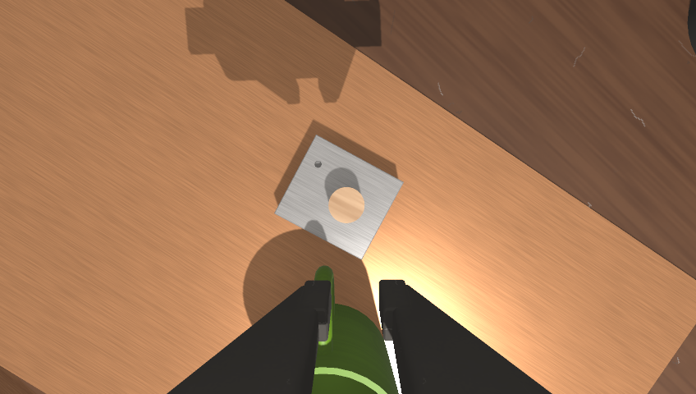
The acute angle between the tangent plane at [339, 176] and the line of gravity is 90°.
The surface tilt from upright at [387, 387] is 0°.
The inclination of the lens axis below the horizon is 88°.
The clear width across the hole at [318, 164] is 0.4 cm.
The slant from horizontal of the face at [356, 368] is 89°.
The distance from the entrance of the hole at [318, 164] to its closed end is 0.4 cm.
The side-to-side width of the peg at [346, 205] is 2.1 cm.
